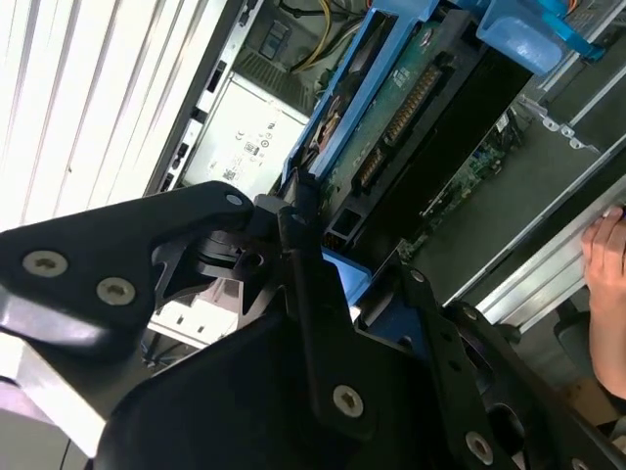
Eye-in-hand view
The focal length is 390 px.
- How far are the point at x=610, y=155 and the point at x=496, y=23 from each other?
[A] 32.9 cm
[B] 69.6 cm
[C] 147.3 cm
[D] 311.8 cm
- [A]
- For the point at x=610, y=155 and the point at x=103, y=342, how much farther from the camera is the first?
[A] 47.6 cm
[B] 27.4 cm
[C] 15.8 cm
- [B]
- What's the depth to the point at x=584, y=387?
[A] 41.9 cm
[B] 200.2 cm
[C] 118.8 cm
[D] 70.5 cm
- [B]
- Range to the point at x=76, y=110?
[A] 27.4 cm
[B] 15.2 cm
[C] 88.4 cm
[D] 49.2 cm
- [D]
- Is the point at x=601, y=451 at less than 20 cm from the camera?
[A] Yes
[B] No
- [A]
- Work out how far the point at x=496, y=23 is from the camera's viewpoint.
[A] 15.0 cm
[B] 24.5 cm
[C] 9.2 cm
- [C]
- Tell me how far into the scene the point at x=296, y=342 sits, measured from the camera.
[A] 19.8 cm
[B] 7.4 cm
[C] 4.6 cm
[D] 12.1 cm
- [B]
